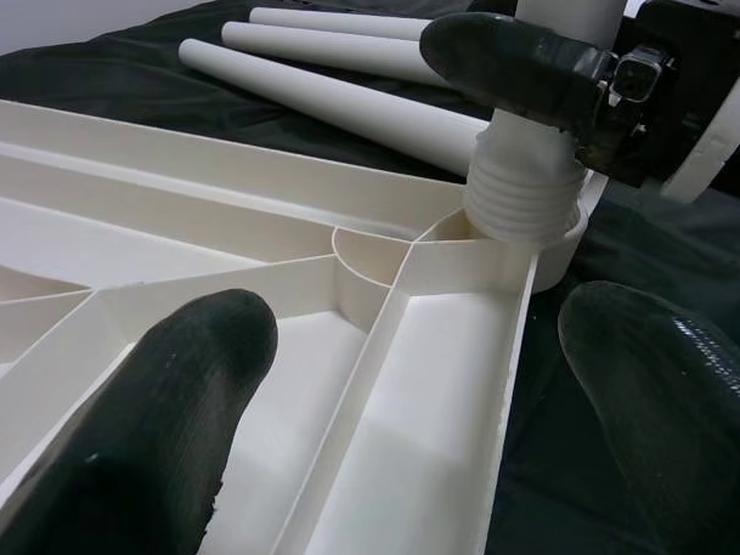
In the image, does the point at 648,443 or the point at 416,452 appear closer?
the point at 648,443

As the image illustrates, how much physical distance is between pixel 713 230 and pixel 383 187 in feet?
0.586

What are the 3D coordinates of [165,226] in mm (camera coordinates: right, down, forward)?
(-107, -27, 261)

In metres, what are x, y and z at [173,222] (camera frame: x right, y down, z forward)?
(-0.102, -0.029, 0.258)

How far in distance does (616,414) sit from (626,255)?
0.637ft

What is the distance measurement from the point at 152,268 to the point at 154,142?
88 mm

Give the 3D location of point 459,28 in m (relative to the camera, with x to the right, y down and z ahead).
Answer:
(0.030, -0.082, 0.163)

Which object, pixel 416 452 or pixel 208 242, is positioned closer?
pixel 416 452

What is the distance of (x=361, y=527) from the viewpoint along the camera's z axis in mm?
149

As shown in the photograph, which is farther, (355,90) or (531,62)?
(355,90)

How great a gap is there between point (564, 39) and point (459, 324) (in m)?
0.113

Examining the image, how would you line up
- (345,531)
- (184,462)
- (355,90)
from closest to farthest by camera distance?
(184,462), (345,531), (355,90)

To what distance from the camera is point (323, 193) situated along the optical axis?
0.268m

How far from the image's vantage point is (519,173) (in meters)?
0.189

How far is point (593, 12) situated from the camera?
0.149 metres

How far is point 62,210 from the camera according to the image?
0.282 meters

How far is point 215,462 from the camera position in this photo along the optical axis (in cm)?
7.6

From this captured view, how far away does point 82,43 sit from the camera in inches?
19.31

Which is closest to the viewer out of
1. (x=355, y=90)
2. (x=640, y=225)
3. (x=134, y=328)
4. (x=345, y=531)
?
(x=345, y=531)

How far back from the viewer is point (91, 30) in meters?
0.529

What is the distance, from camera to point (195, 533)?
0.227 ft

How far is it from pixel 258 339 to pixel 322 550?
0.087m

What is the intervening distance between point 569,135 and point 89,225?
0.247 metres
